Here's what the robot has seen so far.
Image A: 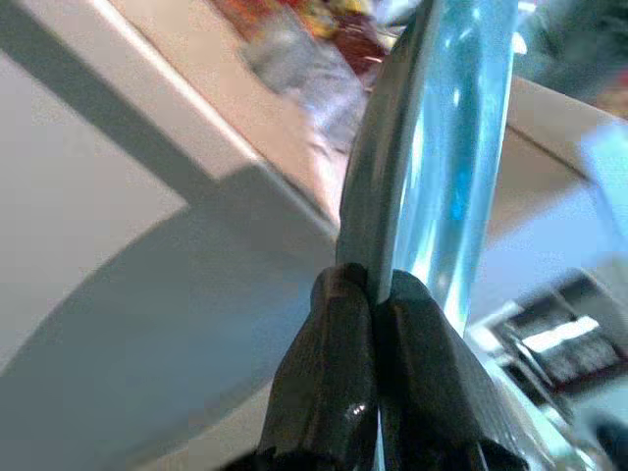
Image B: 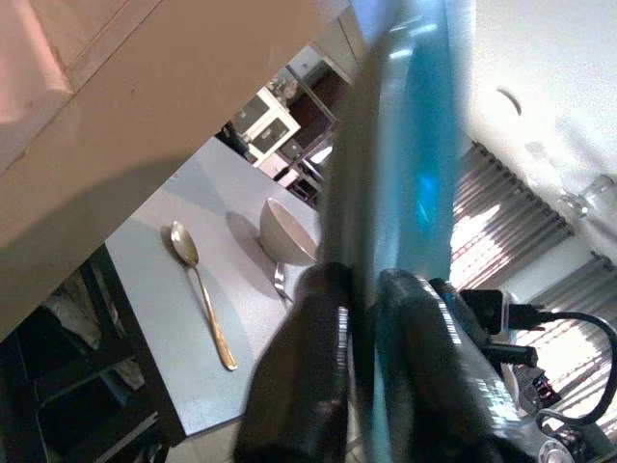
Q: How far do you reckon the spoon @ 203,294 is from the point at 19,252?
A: about 19.2 centimetres
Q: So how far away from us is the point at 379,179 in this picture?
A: about 9.1 centimetres
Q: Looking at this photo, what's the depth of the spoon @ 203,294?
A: about 46.1 centimetres
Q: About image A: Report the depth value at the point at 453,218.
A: about 21.2 centimetres
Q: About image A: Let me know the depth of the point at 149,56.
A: about 26.8 centimetres
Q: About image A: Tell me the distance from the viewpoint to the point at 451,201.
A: about 21.1 centimetres
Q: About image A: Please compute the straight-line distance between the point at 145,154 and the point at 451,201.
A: about 23.3 centimetres
